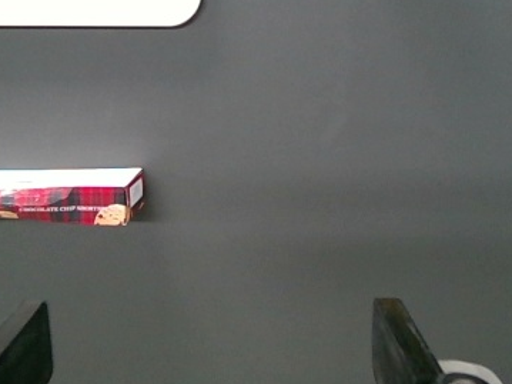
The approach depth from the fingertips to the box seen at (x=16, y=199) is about 360 mm.
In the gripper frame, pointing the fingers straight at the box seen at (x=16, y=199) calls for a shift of 209 mm left and 80 mm down.
